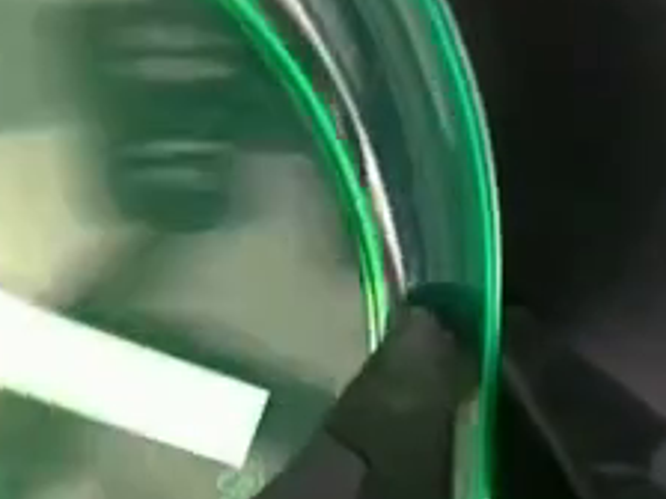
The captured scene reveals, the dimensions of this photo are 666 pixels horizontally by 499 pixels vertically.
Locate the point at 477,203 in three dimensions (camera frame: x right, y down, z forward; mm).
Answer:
(16, -5, 103)

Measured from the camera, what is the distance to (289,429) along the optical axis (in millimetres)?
120

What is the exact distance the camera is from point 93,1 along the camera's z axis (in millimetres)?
106

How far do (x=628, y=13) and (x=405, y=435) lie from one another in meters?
0.05

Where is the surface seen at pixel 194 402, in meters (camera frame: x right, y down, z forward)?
(-0.017, 0.019, 0.121)

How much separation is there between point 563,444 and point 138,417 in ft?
0.21

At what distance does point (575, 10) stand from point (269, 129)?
36mm

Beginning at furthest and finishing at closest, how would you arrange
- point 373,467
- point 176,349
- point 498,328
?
point 176,349 → point 498,328 → point 373,467

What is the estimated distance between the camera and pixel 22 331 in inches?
4.79

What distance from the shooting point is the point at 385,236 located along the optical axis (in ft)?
0.36

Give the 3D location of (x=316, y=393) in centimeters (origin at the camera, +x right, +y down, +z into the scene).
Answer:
(-0.2, 1.7, 11.8)

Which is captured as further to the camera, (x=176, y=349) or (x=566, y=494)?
(x=176, y=349)

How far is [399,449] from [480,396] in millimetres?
23

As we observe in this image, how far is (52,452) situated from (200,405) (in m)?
0.02

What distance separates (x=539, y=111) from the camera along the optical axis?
0.321ft

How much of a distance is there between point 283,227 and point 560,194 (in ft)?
0.10

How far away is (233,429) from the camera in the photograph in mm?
121

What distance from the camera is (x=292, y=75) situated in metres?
0.10

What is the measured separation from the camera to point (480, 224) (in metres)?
0.10

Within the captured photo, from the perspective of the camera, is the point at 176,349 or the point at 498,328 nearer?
the point at 498,328

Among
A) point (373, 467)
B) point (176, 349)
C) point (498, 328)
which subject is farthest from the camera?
point (176, 349)

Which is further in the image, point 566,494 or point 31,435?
point 31,435

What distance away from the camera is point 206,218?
0.370 feet
